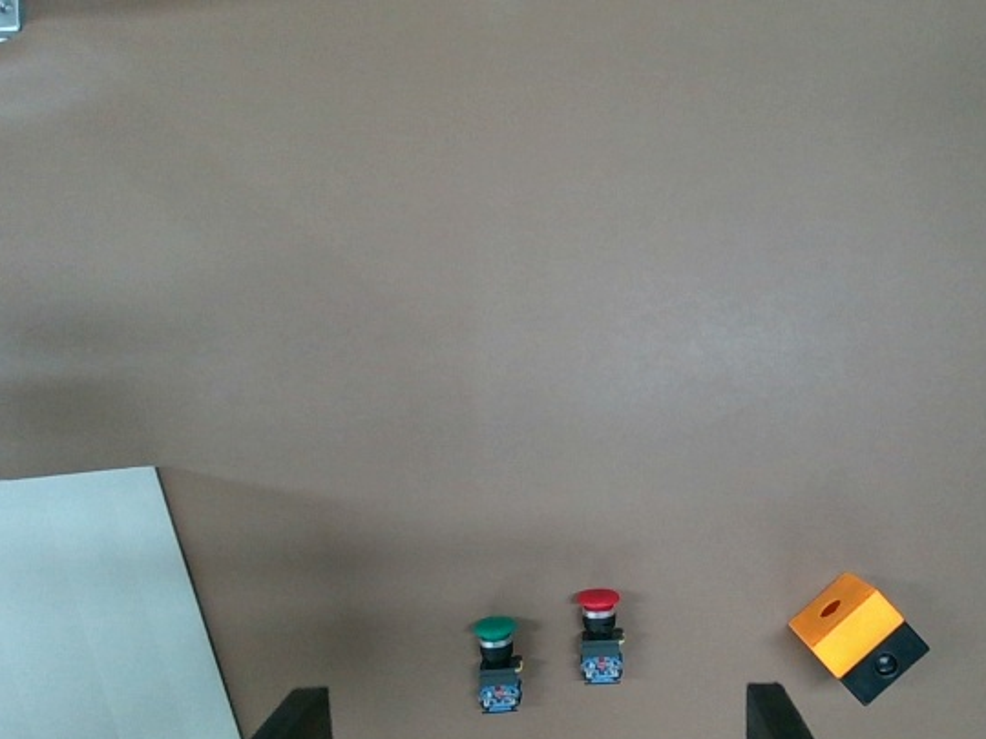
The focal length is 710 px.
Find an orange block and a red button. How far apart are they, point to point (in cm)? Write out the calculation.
Orange block: at (849, 619), depth ≈ 56.0 cm
Red button: at (594, 601), depth ≈ 61.2 cm
Difference in the image plane ≈ 20.3 cm
Depth difference = 61.2 - 56.0 = 5.2 cm
Total distance = √(difference in the image plane² + depth difference²) = √(20.3² + 5.2²) = 21.0 cm
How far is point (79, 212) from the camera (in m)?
0.637
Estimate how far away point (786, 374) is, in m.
0.629
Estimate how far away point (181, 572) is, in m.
0.634
